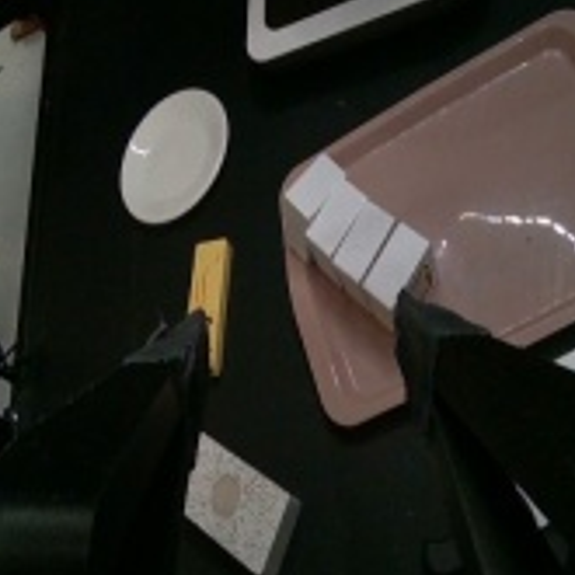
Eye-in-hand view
more distant: the white plate at <179, 151> or the pink tray at <524, 203>: The white plate.
camera depth of the white block at <242, 510>: 0.321 metres.
camera-to-spot at <534, 294> distance: 0.313 metres.
